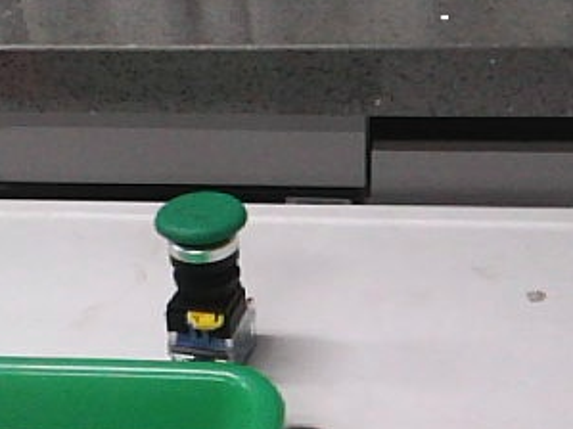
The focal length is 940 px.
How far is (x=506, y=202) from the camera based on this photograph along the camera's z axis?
55.1cm

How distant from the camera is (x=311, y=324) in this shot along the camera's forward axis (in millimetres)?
447

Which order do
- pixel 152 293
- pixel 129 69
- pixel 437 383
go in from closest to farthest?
pixel 437 383, pixel 152 293, pixel 129 69

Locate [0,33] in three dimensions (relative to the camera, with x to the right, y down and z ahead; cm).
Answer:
(-16.5, -10.5, 54.9)

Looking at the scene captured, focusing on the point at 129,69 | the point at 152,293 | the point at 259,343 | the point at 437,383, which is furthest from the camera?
the point at 129,69

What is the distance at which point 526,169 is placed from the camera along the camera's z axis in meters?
0.539

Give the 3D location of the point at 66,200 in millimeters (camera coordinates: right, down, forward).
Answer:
(-136, -9, 579)

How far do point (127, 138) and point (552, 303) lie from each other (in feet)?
0.860

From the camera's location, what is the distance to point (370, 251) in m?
0.505

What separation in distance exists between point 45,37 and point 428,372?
291mm

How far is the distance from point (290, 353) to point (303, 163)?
6.36 inches

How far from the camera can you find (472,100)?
1.652ft

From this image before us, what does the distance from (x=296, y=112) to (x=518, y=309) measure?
162 mm

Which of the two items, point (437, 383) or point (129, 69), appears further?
point (129, 69)

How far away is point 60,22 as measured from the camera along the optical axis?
563mm

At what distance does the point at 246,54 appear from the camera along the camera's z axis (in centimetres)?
50.9

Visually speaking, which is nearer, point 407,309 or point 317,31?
point 407,309

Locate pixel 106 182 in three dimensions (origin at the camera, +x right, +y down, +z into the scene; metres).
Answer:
(-0.111, -0.019, 0.580)

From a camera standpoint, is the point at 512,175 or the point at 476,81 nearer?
the point at 476,81

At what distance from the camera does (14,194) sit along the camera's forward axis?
23.17 inches

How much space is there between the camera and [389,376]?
0.410 metres

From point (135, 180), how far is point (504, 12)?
23.8cm

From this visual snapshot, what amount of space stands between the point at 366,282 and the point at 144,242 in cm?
13.1
